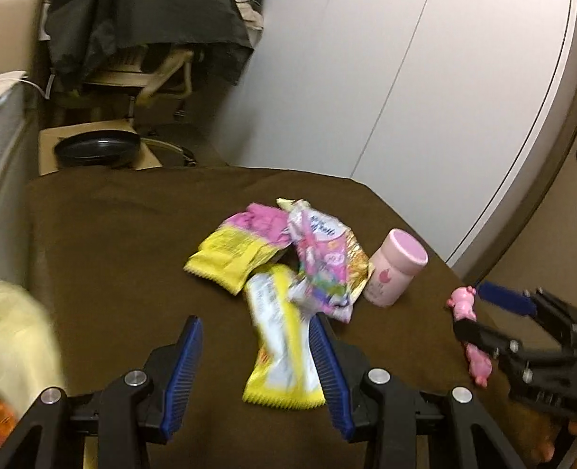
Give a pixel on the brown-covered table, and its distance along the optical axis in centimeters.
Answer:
(115,244), 20.7cm
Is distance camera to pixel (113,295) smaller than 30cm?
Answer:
yes
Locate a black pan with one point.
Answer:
(98,149)
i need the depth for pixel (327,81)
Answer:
about 86.3cm
